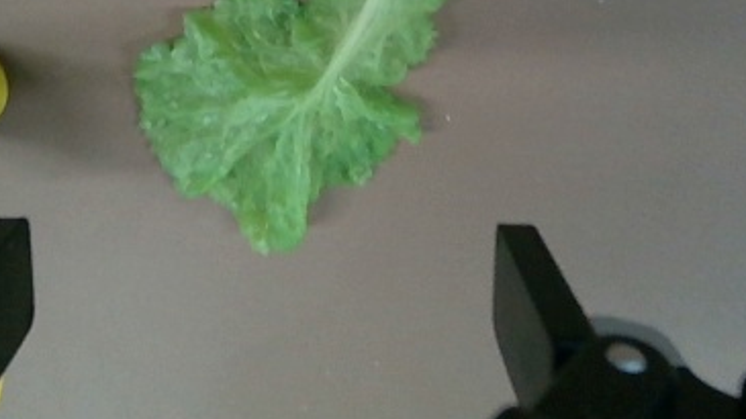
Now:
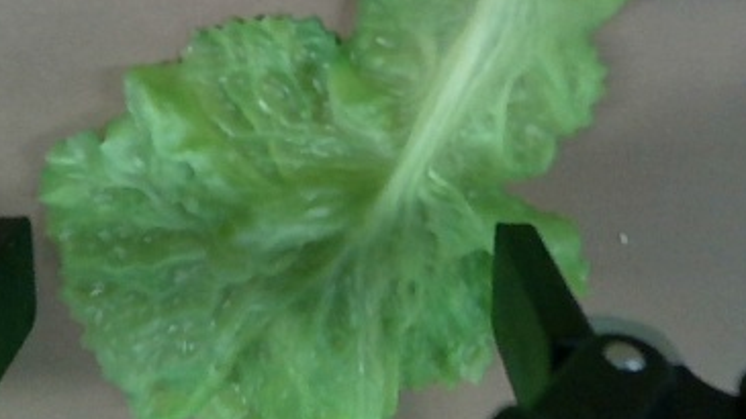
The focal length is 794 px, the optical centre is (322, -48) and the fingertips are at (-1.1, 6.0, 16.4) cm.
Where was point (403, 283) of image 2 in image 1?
[325, 131]
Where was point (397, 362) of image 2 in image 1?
[320, 172]
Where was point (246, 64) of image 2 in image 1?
[248, 12]
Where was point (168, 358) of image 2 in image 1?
[198, 161]
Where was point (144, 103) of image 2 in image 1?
[194, 31]
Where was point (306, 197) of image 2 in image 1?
[276, 85]
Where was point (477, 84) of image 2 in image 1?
[363, 40]
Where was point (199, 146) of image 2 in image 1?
[222, 55]
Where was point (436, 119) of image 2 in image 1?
[343, 54]
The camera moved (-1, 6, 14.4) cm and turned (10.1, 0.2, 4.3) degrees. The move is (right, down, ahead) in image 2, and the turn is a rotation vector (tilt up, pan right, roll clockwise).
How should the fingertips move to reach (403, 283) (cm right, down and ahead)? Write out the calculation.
In image 1: (325, 131)
Lens distortion: small
Without the rotation = (325, 131) rotated by (-10.1, -0.2, -4.3) degrees = (342, 285)
Parallax in x = 342 - 403 = -61 px
Pixels from centre = 342 - 322 = 20 px
Depth = (focal length × move right - pixels from centre × move ahead) / parallax = (794 × (-1) - 20 × 14.4) / (-61) = (-794 - 288) / (-61) = -1082 / (-61) = 17.7 cm
Right of the camera = (x - centre x) × depth / focal length = (403 - 322) × 17.7 / 794 = 1.8 cm
Down from the camera = (y - centre y) × depth / focal length = (283 - (-48)) × 17.7 / 794 = 7.4 cm
From the fingertips = (right, down, depth) - fingertips = (1.8, 7.4, 17.7) - (-1.1, 6.0, 16.4) = (2.9, 1.4, 1.3) cm
Is that point where the fingertips would close? maybe
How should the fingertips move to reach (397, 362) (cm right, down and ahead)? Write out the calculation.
In image 1: (320, 172)
Lens distortion: small
Without the rotation = (320, 172) rotated by (-10.1, -0.2, -4.3) degrees = (340, 332)
Parallax in x = 340 - 397 = -57 px
Pixels from centre = 340 - 322 = 18 px
Depth = (focal length × move right - pixels from centre × move ahead) / parallax = (794 × (-1) - 18 × 14.4) / (-57) = (-794 - 259.2) / (-57) = -1053.2 / (-57) = 18.5 cm
Right of the camera = (x - centre x) × depth / focal length = (397 - 322) × 18.5 / 794 = 1.7 cm
Down from the camera = (y - centre y) × depth / focal length = (362 - (-48)) × 18.5 / 794 = 9.6 cm
From the fingertips = (right, down, depth) - fingertips = (1.7, 9.6, 18.5) - (-1.1, 6.0, 16.4) = (2.8, 3.6, 2.1) cm
Is that point where the fingertips would close? no
